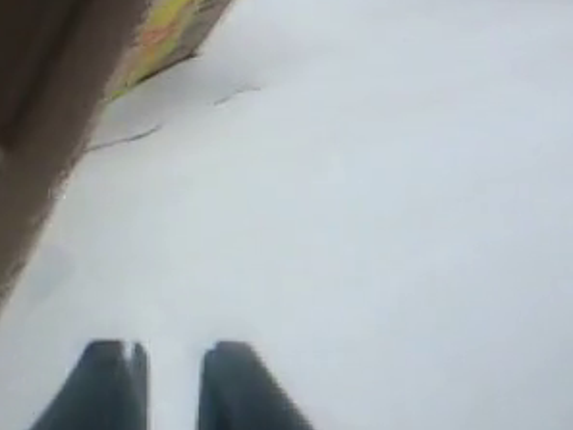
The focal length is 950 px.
Question: Give me the depth of the point at (375, 351). Reply in plain English.
Answer: The distance from the camera to the point at (375, 351) is 51.7cm.

Question: Roughly how far is the point at (404, 297) from the point at (375, 351) in the actual scene? Reply in plain English.
Answer: The distance separating the point at (404, 297) and the point at (375, 351) is roughly 5.2cm.

Question: what is distance of the point at (126, 199) to the camera
Reply in plain English.
Answer: The distance between the lens and the point at (126, 199) is 49.6cm.

Question: How much distance separates the camera from the point at (54, 211)? Reply in plain English.
Answer: In camera coordinates, the point at (54, 211) has a depth of 46.5cm.

Question: Find the distance between the point at (188, 234) and the camera. Reply in plain English.
Answer: The camera sees the point at (188, 234) at a depth of 50.3cm.

Question: In terms of distance to the camera, which is greater: the point at (404, 297) or the point at (317, 396)? Reply in plain English.
Answer: For the point at (404, 297) versus the point at (317, 396), the deeper object is the point at (404, 297).

Question: Distance of the point at (145, 311) from camera < 80cm? True or false?
Answer: True.

